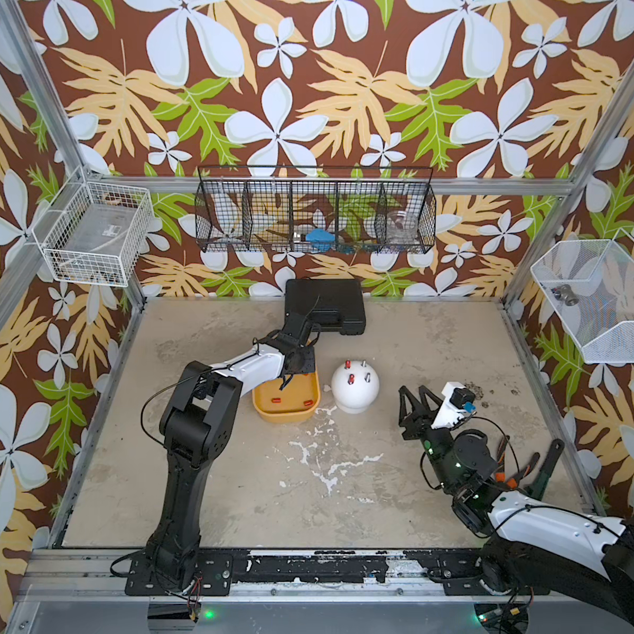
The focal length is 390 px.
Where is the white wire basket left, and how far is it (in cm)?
(106, 243), 83.4 cm
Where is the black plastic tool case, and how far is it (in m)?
(310, 304), 1.158 m
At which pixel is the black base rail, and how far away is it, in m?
(215, 572), 0.754 m
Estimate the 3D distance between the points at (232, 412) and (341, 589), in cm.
44.5
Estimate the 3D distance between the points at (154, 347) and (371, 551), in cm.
76.7
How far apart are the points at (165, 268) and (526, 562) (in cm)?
111.2
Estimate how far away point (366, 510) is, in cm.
83.7
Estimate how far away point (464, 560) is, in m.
0.770
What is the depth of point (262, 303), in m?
1.222
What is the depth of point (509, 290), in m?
1.242
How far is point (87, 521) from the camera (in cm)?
82.8
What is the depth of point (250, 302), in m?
1.253
